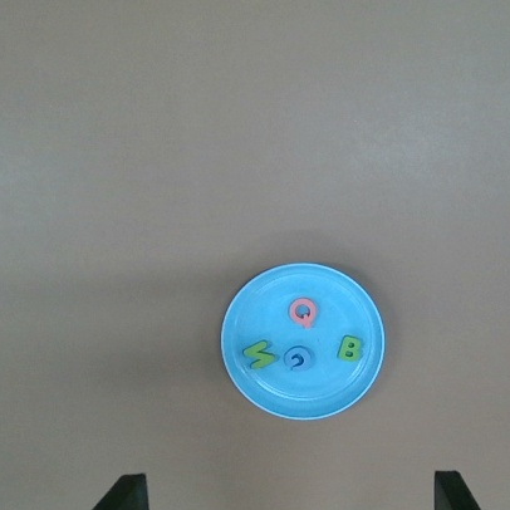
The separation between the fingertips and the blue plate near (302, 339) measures 17.5 in.
